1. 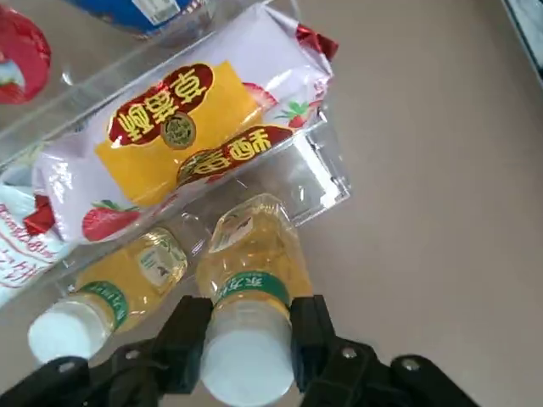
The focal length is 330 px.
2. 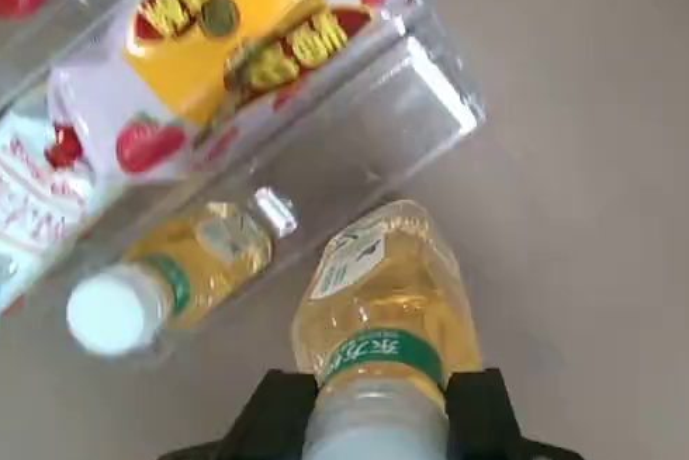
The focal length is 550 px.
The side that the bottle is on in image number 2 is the left.
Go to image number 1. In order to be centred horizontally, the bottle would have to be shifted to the right.
